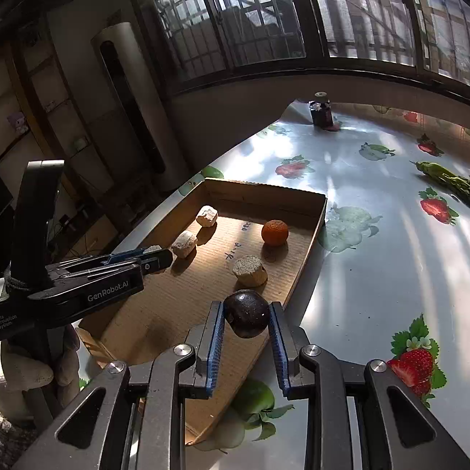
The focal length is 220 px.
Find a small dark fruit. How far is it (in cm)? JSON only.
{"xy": [246, 310], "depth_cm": 11.4}
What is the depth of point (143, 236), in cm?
32.0
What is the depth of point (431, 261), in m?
0.19
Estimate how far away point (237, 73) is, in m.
1.21
